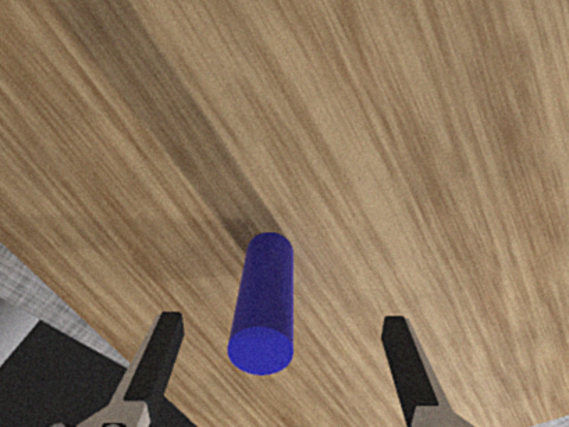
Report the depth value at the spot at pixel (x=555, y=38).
~191 millimetres

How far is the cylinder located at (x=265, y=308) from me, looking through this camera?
~178 millimetres

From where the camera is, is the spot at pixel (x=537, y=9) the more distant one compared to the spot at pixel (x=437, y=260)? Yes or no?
no

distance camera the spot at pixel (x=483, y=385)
~302 millimetres

